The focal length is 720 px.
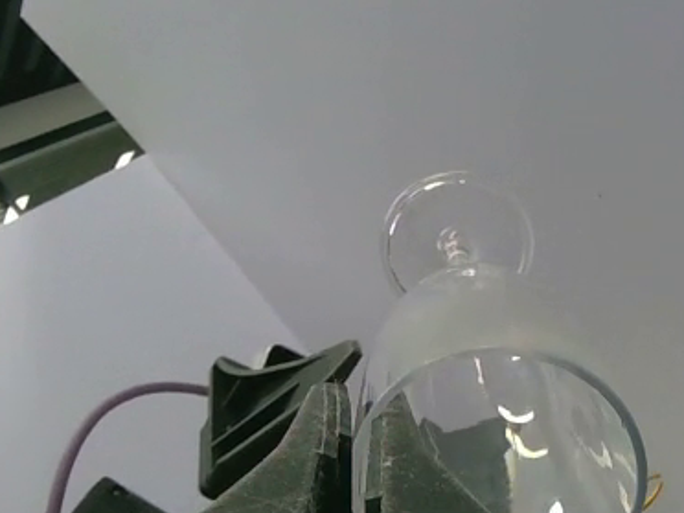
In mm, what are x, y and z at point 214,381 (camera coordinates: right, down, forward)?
(-62, 61, 351)

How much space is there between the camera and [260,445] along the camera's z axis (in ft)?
0.928

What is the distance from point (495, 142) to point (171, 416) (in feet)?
1.872

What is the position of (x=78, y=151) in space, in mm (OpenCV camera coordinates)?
(-1158, -456, 3297)

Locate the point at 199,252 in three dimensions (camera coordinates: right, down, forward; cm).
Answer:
(-21.5, -0.4, 111.6)

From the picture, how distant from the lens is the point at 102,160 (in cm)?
333.4

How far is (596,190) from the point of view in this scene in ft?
2.248

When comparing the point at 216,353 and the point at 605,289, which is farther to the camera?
the point at 216,353

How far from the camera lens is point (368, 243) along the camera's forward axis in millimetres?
921

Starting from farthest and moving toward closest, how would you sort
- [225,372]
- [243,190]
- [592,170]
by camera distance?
[243,190]
[592,170]
[225,372]

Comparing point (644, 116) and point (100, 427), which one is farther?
point (100, 427)

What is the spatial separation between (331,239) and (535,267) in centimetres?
29.3

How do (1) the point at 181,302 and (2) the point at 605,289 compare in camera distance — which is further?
(1) the point at 181,302

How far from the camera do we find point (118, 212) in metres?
1.080

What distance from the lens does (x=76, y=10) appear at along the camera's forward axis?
105.4 cm

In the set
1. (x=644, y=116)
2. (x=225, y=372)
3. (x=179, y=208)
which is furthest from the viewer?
(x=179, y=208)

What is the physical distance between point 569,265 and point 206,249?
0.584 meters

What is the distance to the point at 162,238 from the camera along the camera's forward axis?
1.097 meters

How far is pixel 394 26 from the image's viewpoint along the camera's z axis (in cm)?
73.4

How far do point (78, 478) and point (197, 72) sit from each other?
534 mm

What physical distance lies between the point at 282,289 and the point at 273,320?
6.6 centimetres

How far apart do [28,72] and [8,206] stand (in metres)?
0.581

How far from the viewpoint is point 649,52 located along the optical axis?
0.591 meters
